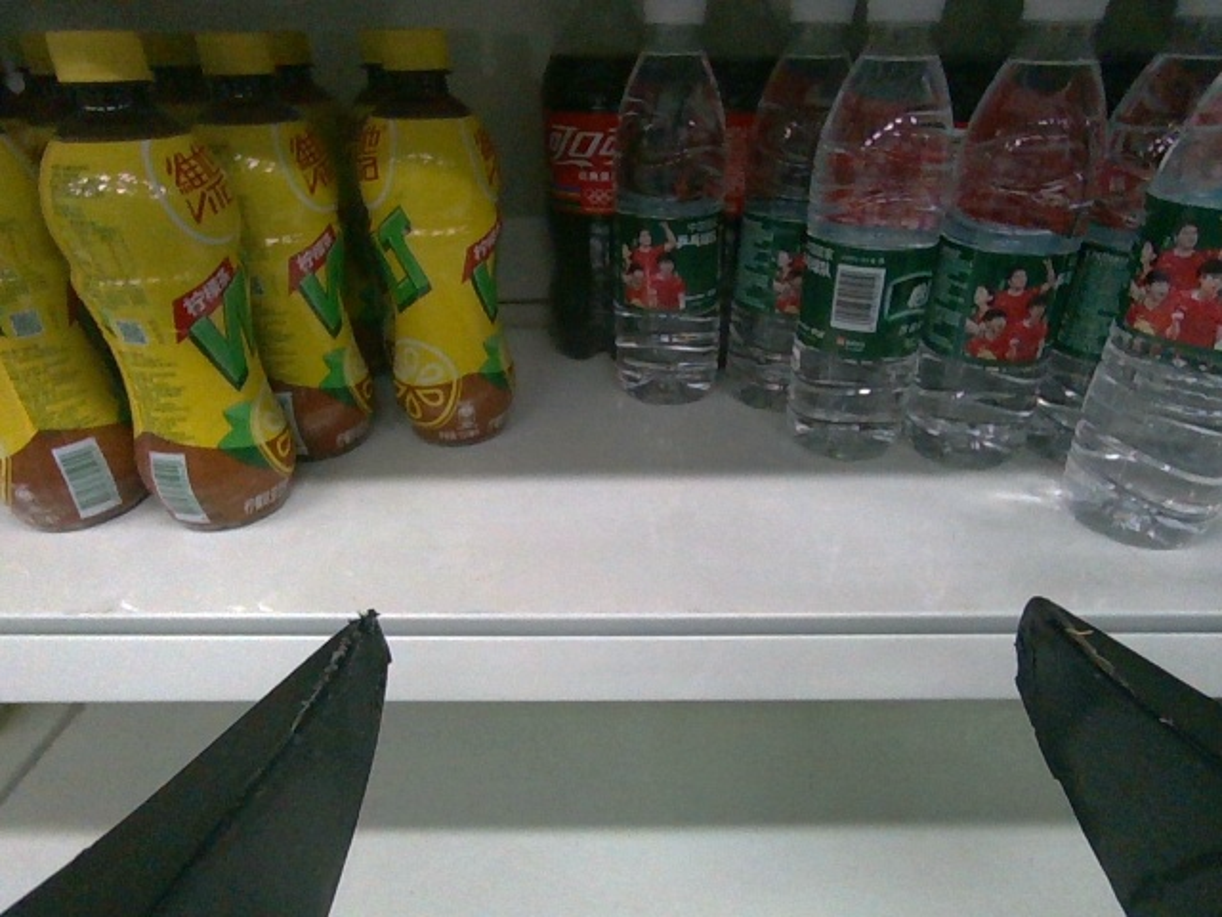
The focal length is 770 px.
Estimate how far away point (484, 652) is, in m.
0.309
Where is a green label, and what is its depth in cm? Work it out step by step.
Pixel: (863, 297)
Edge pixels: (804, 297), (926, 303)
Apparent size = sqrt((926 - 804)^2 + (303 - 297)^2) = 122 px
Physical size ≈ 5.9 cm
Depth = focal length * physical size / apparent size = 770 * 5.9 / 122 = 37.2 cm
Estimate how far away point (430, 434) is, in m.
0.427
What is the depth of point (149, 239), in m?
0.289
